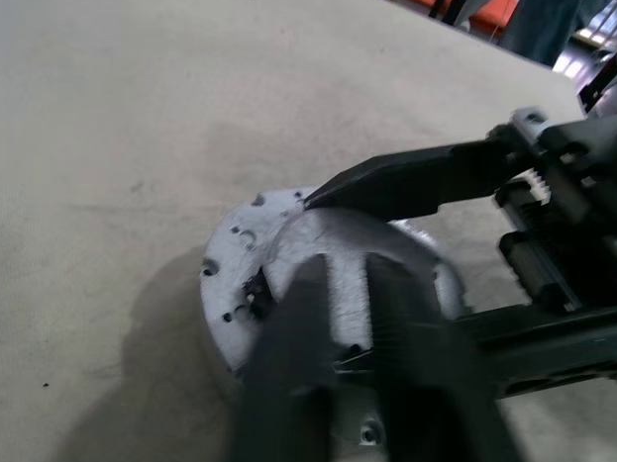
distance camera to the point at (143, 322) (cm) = 12.9
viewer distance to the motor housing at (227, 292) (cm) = 11.7
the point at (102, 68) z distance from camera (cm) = 21.0
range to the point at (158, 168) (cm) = 17.5
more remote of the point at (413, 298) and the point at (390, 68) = point at (390, 68)
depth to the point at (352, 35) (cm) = 33.8
